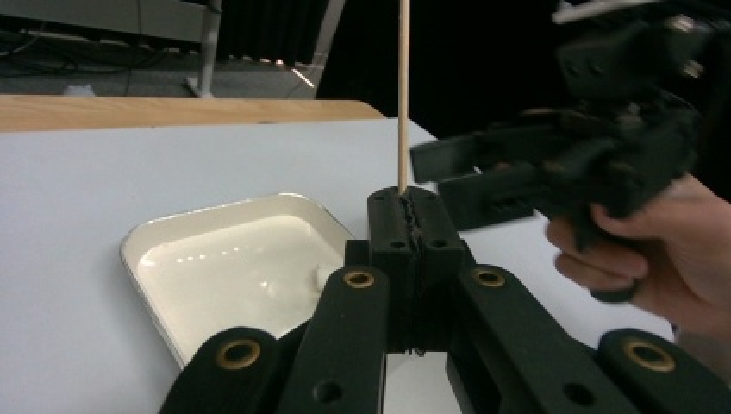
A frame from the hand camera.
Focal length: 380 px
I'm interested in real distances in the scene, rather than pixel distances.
Straight-line distance, the point at [85, 50] to the point at [126, 351]: 200.0 cm.
The point at [162, 94] is at a depth of 160.5 cm.
Between the point at [85, 50] and the point at [126, 351], the one lying at greater depth is the point at [85, 50].
